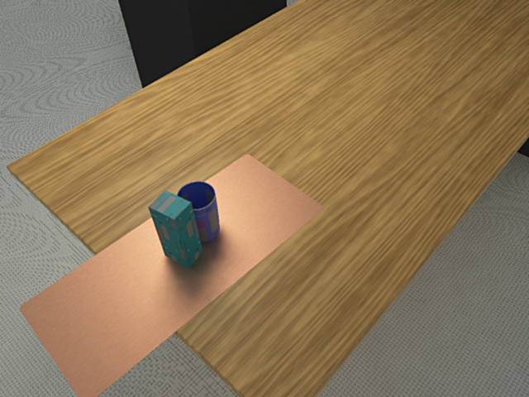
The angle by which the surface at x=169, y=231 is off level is 90 degrees.
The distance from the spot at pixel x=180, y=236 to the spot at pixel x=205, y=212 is 8.4 cm.
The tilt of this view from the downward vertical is 42 degrees.
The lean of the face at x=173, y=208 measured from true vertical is 90 degrees.
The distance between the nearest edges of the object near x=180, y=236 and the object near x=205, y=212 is 1.1 cm.
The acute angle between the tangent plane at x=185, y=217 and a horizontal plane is 90 degrees.
